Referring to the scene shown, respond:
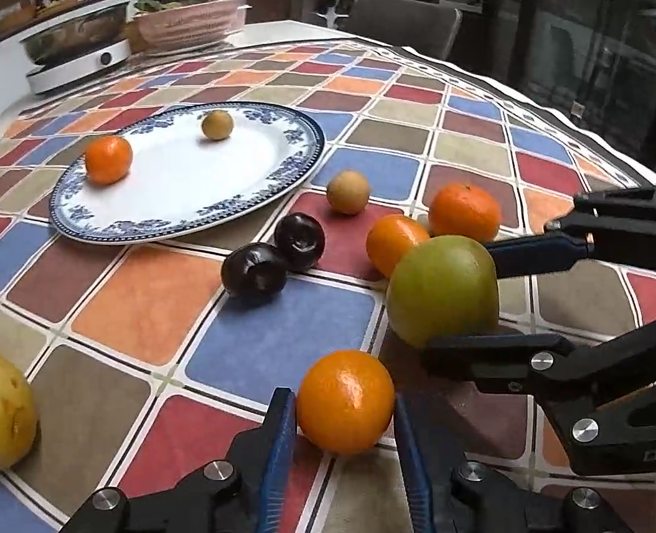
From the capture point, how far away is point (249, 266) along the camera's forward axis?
163mm

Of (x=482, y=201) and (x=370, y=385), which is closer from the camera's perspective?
(x=370, y=385)

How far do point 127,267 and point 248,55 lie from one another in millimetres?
555

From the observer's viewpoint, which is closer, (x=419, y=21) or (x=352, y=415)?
(x=352, y=415)

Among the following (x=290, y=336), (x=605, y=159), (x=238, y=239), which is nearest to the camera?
(x=290, y=336)

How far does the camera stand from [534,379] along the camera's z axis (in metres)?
0.10

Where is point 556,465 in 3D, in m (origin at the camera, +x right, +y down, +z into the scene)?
(0.089, 0.075, 0.114)

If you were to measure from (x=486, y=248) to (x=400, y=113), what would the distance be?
261 mm

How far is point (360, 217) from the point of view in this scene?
8.91 inches

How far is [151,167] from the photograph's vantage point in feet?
0.90

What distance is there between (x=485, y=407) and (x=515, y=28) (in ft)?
5.48

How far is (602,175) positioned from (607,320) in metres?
0.23

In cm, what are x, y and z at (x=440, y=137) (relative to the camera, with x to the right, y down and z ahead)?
(10.1, -11.9, 32.6)

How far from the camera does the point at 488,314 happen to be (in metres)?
0.13

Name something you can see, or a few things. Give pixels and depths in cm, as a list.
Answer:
- orange (346,401): 10.8 cm
- small brown fruit (217,124): 29.3 cm
- blue-rimmed white plate (188,173): 26.5 cm

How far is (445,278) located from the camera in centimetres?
13.0

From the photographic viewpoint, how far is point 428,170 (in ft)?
0.90

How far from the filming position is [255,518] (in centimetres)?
6.5
